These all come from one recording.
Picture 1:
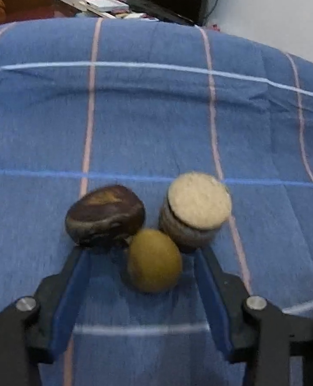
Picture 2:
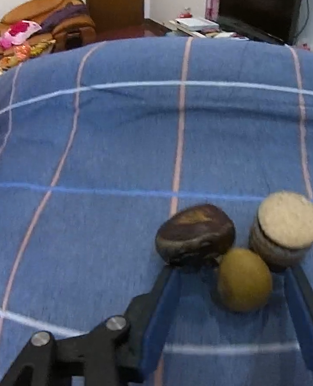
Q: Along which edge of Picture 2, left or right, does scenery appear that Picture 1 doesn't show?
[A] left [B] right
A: A
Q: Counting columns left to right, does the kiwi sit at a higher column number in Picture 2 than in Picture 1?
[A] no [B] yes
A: B
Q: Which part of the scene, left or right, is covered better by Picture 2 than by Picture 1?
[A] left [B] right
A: A
